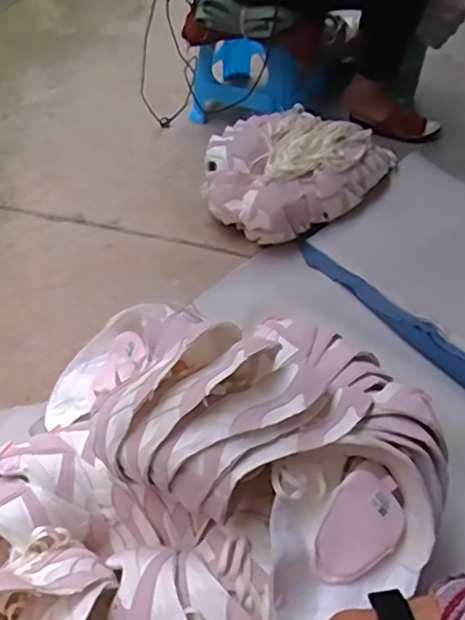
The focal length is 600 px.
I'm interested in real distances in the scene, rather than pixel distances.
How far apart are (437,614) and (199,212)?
113.9 cm

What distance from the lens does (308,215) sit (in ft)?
4.175

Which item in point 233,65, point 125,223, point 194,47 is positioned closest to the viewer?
point 125,223

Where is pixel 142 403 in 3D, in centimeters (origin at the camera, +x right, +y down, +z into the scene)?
(-9.7, 10.0, 63.4)

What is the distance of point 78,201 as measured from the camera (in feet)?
4.827

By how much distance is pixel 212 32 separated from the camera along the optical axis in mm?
1498

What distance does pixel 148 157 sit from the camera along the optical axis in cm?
161.6

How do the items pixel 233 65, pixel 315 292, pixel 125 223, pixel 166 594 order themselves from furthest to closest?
pixel 233 65, pixel 125 223, pixel 315 292, pixel 166 594

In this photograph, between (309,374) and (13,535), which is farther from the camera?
(309,374)

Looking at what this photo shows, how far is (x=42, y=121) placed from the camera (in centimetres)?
175.9

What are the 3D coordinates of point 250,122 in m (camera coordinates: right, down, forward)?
(0.041, -0.434, 1.384)

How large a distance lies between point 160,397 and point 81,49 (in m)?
1.889

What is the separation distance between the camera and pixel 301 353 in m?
0.854

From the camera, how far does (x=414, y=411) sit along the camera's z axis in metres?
0.733

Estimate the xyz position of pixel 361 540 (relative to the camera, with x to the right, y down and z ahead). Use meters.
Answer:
(0.140, 0.251, 0.654)

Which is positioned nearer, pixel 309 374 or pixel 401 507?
pixel 401 507

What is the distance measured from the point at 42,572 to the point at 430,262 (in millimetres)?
977

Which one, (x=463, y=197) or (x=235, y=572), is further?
(x=463, y=197)

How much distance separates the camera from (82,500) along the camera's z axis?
0.747 m

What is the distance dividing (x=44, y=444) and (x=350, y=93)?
1.300m

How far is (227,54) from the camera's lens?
189.9 cm

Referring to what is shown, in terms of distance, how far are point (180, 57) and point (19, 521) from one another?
4.341ft

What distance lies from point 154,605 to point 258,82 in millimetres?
1318
